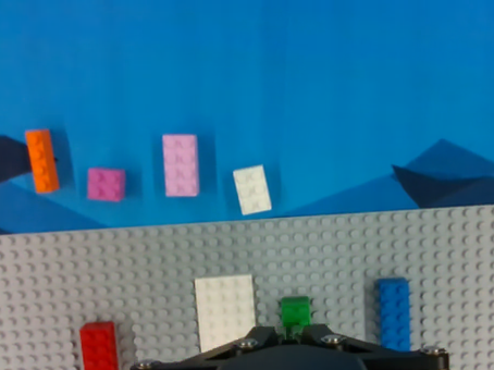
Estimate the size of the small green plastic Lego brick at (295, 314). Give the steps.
Actual span ≈ 1.5 cm
Endpoints: (294, 297), (296, 325)
Span in pixels = √((296 - 294)² + (325 - 297)²) = 28 px
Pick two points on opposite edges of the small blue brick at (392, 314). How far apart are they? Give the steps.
Actual span ≈ 1.7 cm
Endpoints: (380, 315), (409, 314)
Span in pixels = √((409 - 380)² + (315 - 314)²) = 29 px
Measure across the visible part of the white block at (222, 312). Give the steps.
Actual span ≈ 3.2 cm
Endpoints: (198, 315), (253, 310)
Span in pixels = √((253 - 198)² + (315 - 310)²) = 55 px
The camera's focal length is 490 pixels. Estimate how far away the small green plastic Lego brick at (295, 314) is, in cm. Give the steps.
Distance = focal length · actual span / span in pixels = 490 · 1.5 / 28 = 26.2 cm
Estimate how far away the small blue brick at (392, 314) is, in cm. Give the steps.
Distance = focal length · actual span / span in pixels = 490 · 1.7 / 29 = 28.7 cm
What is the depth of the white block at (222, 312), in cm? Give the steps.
Distance = focal length · actual span / span in pixels = 490 · 3.2 / 55 = 28.5 cm
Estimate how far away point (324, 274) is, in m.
0.282
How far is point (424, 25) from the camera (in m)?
0.257
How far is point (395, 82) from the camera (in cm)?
26.2
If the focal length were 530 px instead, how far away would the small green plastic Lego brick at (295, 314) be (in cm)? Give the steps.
Distance = focal length · actual span / span in pixels = 530 · 1.5 / 28 = 28.4 cm
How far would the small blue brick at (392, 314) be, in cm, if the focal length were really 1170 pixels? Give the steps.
Distance = focal length · actual span / span in pixels = 1170 · 1.7 / 29 = 68.6 cm
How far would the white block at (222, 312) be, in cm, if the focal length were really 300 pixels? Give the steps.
Distance = focal length · actual span / span in pixels = 300 · 3.2 / 55 = 17.5 cm
